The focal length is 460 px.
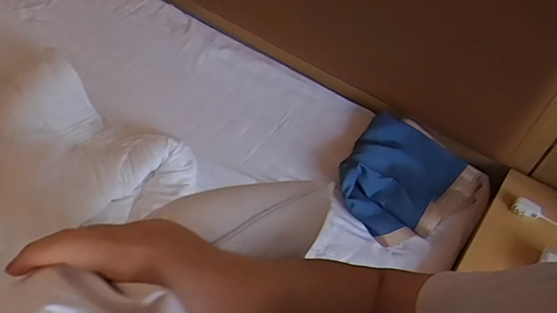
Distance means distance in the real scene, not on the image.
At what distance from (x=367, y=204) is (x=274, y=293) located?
77.3 cm

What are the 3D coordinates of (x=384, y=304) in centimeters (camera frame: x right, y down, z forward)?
(10.1, 14.1, 43.5)

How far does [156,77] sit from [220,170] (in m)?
0.358

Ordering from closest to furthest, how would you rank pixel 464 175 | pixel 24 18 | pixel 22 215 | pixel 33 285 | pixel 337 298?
pixel 33 285
pixel 337 298
pixel 22 215
pixel 464 175
pixel 24 18

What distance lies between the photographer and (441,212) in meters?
1.057

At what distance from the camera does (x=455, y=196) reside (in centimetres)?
106.9

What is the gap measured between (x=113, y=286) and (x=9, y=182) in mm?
888

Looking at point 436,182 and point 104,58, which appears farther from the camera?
point 104,58

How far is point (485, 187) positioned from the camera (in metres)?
1.081

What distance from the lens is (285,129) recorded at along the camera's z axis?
4.141ft

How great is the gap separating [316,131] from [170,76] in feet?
1.501

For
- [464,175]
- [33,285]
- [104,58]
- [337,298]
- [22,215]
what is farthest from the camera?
[104,58]

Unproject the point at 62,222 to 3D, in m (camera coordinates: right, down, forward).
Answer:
(-0.476, 0.146, 1.002)

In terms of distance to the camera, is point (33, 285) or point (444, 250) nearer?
point (33, 285)

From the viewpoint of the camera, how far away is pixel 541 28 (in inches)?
33.20

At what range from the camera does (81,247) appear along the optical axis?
0.265 metres

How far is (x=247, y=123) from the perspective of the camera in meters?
1.273

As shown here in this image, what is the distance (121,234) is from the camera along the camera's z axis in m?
0.277

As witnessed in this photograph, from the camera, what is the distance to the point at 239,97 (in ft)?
4.213

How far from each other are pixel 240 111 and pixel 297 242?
0.904 metres

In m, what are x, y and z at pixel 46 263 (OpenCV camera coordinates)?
(-0.132, 0.061, 0.260)

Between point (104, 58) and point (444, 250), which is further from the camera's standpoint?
point (104, 58)

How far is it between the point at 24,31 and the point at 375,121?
1188mm
